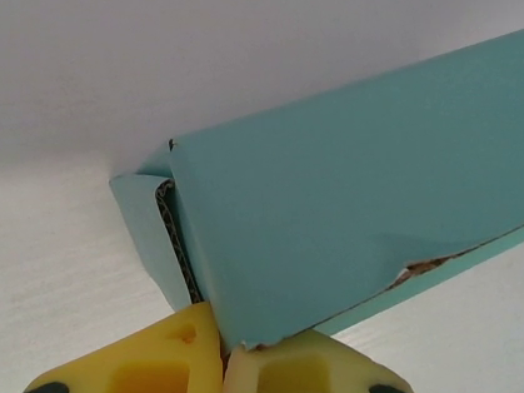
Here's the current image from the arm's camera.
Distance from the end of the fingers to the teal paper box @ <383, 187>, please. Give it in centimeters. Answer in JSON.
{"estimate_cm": 4.0}
